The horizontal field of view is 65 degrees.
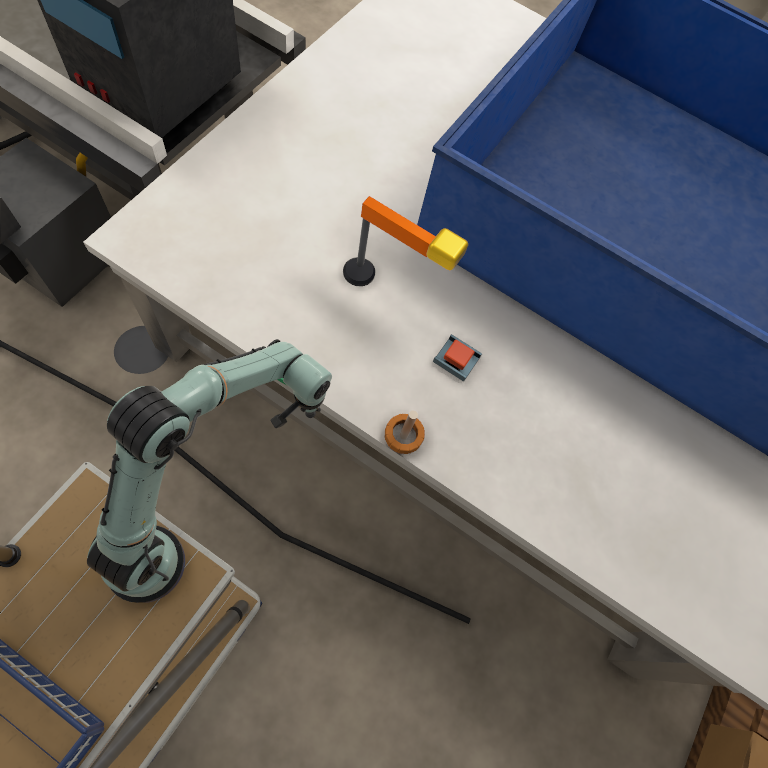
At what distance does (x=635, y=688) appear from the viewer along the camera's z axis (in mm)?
2356

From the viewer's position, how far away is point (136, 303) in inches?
91.18

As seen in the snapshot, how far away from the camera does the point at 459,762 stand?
2184 millimetres

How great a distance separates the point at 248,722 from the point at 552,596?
1215 mm

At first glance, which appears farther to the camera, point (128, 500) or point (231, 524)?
point (231, 524)

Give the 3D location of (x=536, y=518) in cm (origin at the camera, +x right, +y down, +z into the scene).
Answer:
(45.0, 39.7, 177.7)

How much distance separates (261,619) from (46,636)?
3.456 ft

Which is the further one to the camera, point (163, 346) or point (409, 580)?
point (163, 346)

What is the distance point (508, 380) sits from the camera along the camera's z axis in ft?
6.395

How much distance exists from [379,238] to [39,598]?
146.3 centimetres

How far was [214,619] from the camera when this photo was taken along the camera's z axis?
7.048ft

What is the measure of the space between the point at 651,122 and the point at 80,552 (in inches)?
100.79

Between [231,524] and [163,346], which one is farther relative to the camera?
[163,346]

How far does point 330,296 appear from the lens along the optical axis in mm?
1996

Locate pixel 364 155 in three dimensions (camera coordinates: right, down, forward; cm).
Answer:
(-7.3, -85.7, 225.7)

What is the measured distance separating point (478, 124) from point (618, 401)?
991 mm

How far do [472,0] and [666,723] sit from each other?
312.4 cm

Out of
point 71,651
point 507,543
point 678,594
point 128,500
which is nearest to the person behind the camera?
point 128,500

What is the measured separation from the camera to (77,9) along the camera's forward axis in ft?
5.987

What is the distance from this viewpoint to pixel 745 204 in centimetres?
234.8

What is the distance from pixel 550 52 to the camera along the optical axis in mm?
2197

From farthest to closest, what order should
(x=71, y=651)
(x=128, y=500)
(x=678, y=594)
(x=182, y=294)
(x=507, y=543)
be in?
(x=507, y=543) → (x=182, y=294) → (x=678, y=594) → (x=71, y=651) → (x=128, y=500)

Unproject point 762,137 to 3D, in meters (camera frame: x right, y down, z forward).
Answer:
(1.528, -0.995, 2.430)
